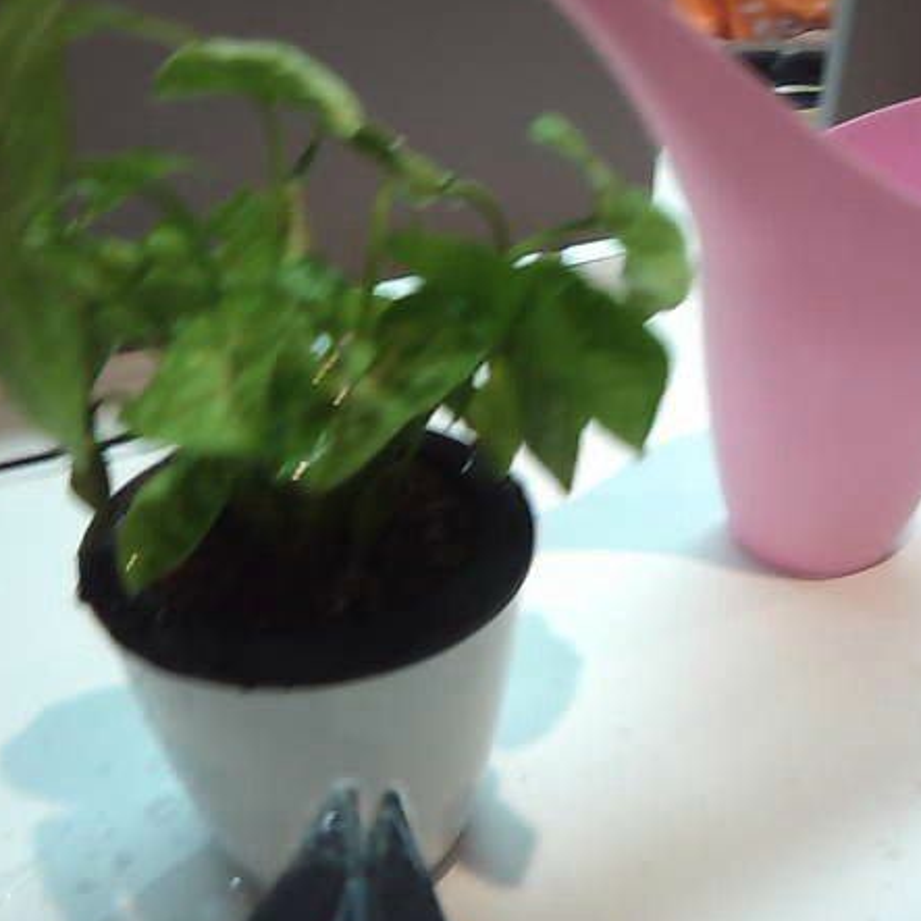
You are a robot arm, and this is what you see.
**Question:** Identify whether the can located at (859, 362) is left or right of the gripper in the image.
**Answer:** Right

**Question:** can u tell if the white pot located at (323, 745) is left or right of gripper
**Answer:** Left

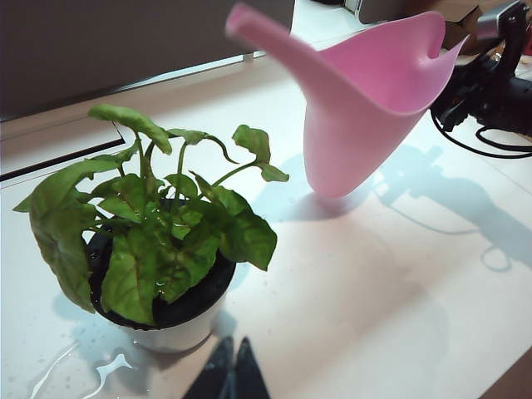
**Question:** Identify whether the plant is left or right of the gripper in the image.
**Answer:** Left

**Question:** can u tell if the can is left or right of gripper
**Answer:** Right

